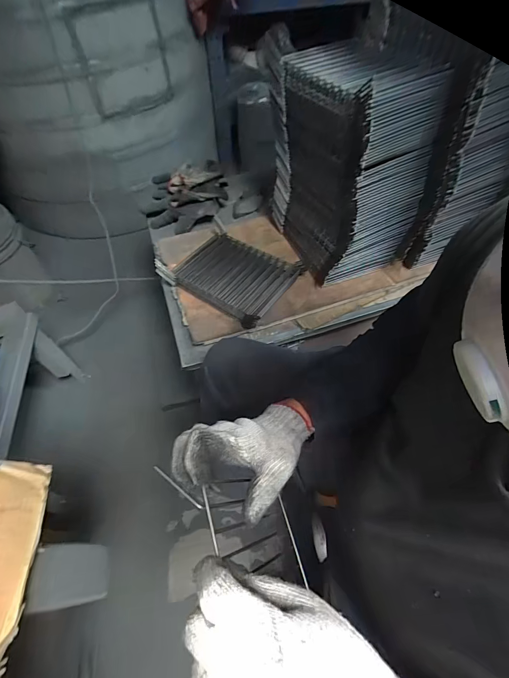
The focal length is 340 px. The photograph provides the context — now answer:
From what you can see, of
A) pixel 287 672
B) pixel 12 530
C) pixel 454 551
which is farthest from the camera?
pixel 12 530

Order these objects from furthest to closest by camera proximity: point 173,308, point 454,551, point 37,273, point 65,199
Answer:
point 65,199 > point 37,273 > point 173,308 > point 454,551

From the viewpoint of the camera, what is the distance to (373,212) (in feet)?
2.287

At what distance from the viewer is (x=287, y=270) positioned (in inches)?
32.02

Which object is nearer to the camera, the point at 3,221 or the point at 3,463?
the point at 3,463

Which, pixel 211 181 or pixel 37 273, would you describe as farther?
pixel 37 273

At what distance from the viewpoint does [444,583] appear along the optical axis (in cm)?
28.0

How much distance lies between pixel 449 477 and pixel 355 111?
1.930 feet

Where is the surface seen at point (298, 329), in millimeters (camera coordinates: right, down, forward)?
(101, -22, 763)

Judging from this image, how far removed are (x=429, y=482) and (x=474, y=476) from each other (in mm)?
50

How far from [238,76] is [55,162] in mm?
1300

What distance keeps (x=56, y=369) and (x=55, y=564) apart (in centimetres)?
93.5

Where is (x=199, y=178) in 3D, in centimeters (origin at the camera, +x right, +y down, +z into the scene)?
(-14.8, -43.5, 90.9)

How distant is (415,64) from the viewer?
594 mm

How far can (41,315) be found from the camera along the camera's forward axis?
1.331 m

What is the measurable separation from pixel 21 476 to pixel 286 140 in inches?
30.84

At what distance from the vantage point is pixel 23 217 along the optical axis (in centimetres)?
164.8

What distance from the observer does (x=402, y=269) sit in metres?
0.840

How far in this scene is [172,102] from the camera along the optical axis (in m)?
1.455

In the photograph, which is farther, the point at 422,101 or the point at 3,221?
the point at 3,221

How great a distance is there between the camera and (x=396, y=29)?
25.36 inches

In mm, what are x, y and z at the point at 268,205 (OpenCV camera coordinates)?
(42, -412, 1035)

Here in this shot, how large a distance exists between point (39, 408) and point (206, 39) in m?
1.830
